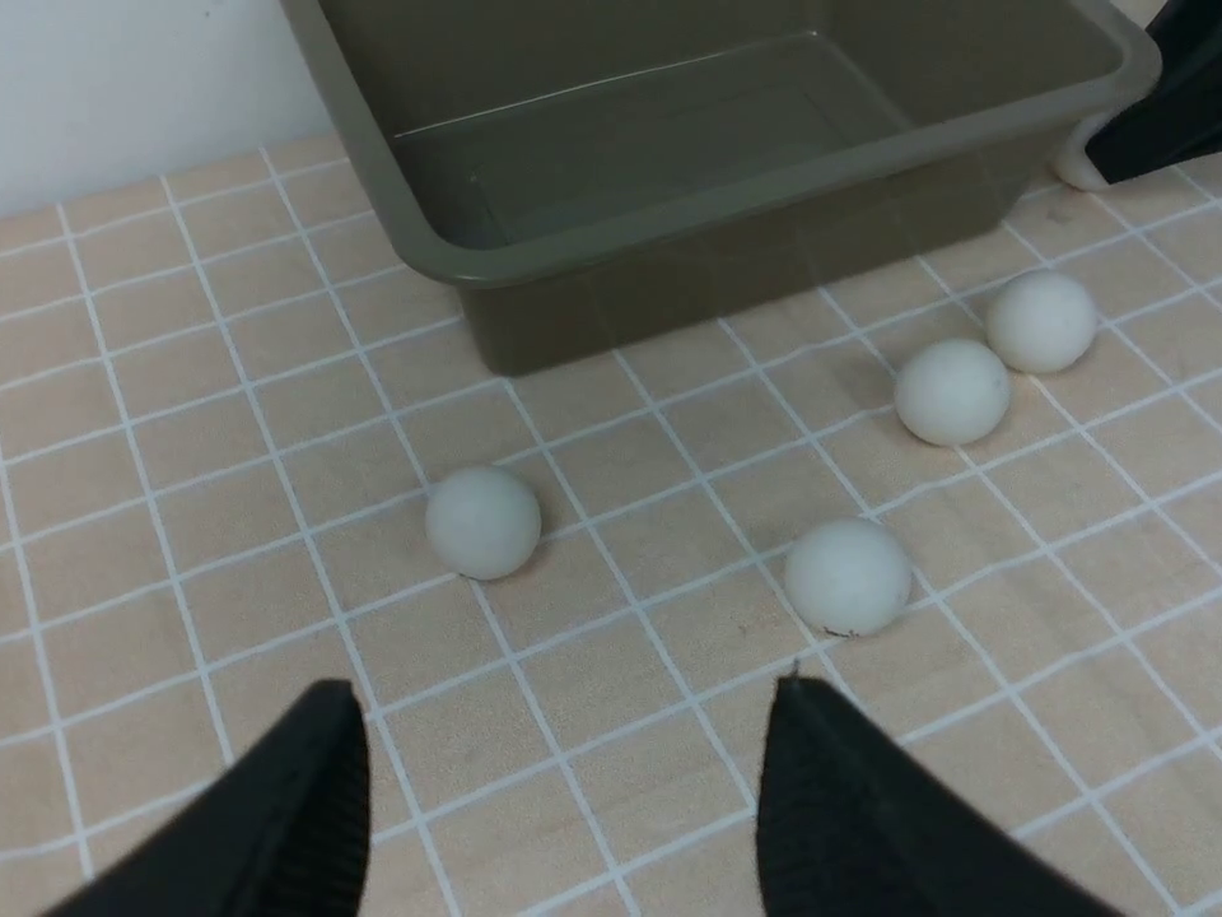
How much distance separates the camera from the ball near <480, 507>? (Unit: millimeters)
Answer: 382 millimeters
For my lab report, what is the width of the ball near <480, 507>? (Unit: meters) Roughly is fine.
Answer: 0.04 meters
